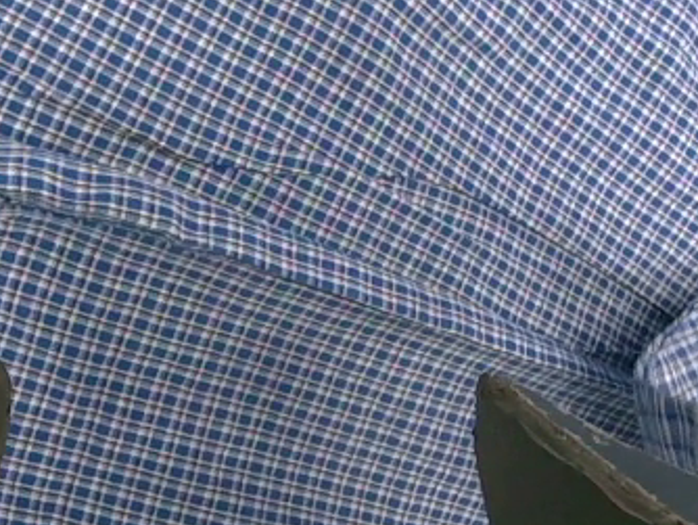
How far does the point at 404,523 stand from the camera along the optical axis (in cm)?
29.9

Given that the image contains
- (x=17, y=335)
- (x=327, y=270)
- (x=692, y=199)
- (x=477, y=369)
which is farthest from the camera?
(x=692, y=199)

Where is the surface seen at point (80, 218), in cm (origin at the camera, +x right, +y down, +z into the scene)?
(-8.1, -1.3, 24.2)

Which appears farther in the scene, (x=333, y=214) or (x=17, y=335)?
(x=333, y=214)

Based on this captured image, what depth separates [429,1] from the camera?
0.283 m

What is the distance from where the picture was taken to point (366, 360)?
0.284 meters

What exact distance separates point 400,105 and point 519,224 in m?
0.064

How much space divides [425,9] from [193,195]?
4.01 inches

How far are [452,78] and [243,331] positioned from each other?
0.115 metres

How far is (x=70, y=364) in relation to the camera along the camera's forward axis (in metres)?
0.247

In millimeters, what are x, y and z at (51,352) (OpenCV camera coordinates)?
(-92, 28, 245)

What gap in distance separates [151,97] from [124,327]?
0.072m

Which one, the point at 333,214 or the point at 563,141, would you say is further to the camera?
the point at 563,141

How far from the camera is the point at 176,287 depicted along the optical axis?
0.843 ft

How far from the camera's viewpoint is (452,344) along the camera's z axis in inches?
11.73

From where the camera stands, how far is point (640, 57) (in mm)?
316

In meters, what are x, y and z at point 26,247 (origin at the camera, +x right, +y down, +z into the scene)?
(-0.097, -0.004, 0.239)

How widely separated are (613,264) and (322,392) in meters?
0.126

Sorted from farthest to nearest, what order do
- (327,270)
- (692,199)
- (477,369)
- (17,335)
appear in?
(692,199)
(477,369)
(327,270)
(17,335)

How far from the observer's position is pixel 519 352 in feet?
0.998

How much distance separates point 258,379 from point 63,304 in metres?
0.068

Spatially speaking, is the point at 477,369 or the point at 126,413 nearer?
the point at 126,413

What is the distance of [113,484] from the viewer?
25.4 centimetres
